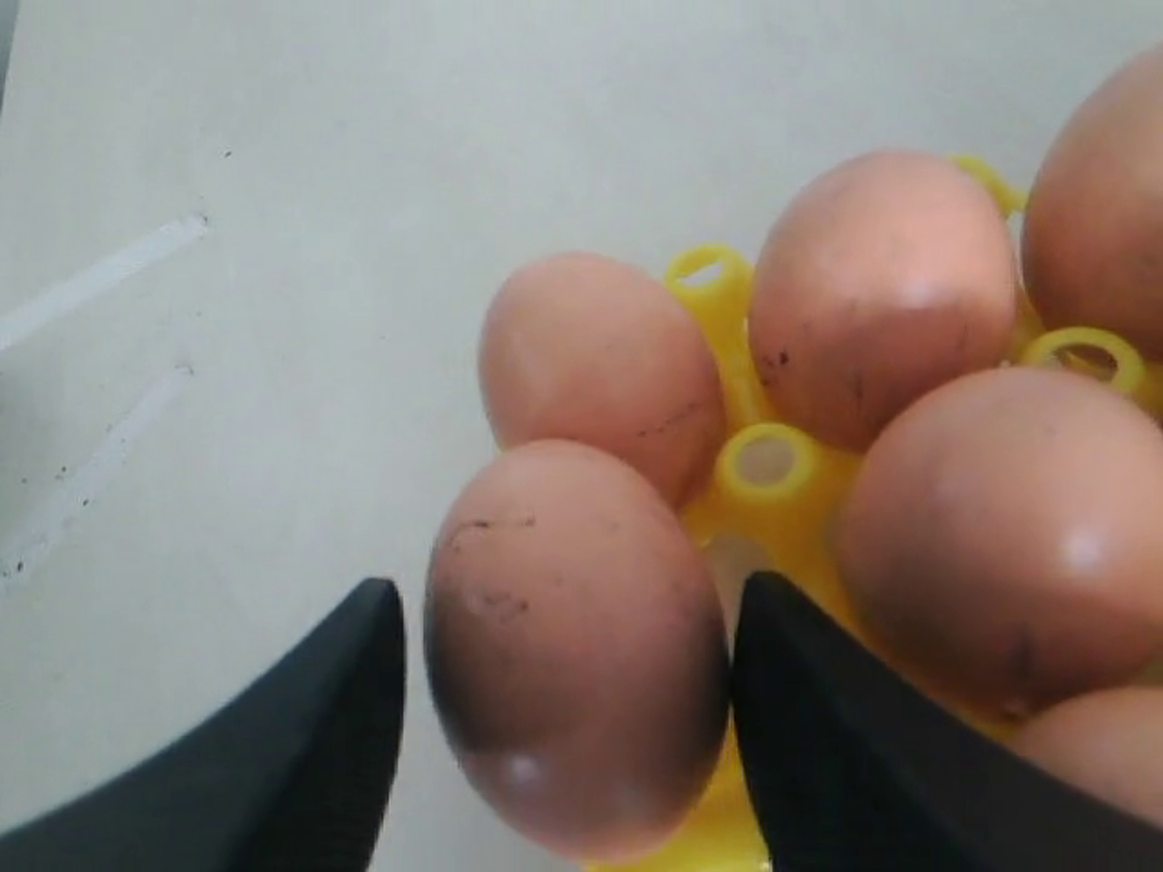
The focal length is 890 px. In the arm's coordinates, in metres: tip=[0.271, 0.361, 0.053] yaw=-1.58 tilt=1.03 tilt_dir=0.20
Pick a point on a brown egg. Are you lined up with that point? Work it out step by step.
Brown egg: pixel (576, 674)
Spot straight below the gripper: (574, 635)
Error right in the picture ≈ 0.005 m
Error up in the picture ≈ -0.010 m
Picture right, in the arm's axes = (cos(yaw), sin(yaw)) = (cos(-1.58), sin(-1.58)) = (-0.009, -1.000)
Picture up, in the arm's axes = (-sin(yaw), cos(yaw)) = (1.000, -0.009)
Move = error right × picture right + error up × picture up = 0.005 × (-0.009, -1.000) + (-0.010) × (1.000, -0.009) = (-0.010, -0.005) m
New position = tip + move = (0.271, 0.361) + (-0.010, -0.005) = (0.261, 0.356) m
Distance to move = √((-0.010)² + (-0.005)²) = 0.011 m
Lined up (within 0.02 m)? 0.011 < 0.02, so yes
